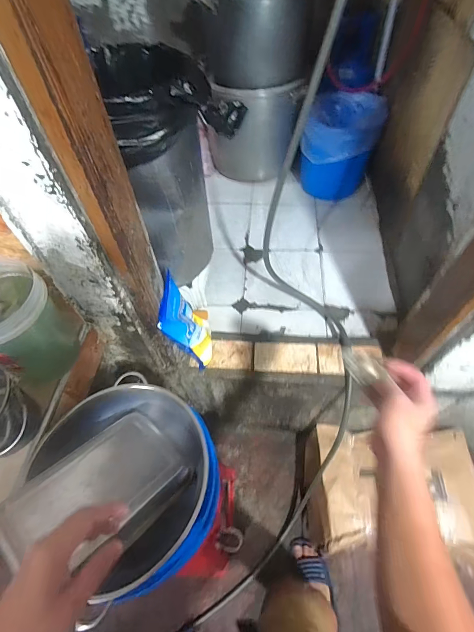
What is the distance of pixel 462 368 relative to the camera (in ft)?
2.823

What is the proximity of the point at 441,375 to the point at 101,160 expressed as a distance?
942 mm

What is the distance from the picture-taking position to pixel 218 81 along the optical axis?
1.486 metres

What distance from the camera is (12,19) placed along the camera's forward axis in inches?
13.64

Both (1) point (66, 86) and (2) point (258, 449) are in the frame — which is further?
(2) point (258, 449)

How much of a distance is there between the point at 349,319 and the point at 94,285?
86.0cm

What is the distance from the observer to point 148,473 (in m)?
0.608

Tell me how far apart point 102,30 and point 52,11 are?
1699 millimetres

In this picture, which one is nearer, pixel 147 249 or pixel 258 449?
pixel 147 249

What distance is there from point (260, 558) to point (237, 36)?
6.686 ft

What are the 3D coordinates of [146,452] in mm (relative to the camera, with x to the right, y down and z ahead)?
(-175, 264, 633)

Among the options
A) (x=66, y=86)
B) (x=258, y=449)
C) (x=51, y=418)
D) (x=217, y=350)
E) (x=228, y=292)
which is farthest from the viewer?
(x=258, y=449)

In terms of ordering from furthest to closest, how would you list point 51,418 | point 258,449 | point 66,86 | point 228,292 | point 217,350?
1. point 258,449
2. point 228,292
3. point 217,350
4. point 51,418
5. point 66,86

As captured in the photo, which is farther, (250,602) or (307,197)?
(307,197)

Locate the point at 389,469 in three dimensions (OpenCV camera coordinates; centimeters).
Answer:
(19.2, 19.4, 41.5)

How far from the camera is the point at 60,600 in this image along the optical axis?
29.0 cm

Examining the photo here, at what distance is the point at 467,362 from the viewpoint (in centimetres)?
83.6

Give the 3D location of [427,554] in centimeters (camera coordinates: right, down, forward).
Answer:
(20.5, 25.8, 35.5)

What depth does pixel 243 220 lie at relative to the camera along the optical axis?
4.992 feet

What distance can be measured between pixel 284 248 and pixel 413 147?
57.6 cm

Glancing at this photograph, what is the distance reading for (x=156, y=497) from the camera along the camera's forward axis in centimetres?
58.5

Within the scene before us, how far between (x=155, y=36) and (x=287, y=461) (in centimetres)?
212.3

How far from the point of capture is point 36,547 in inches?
12.53
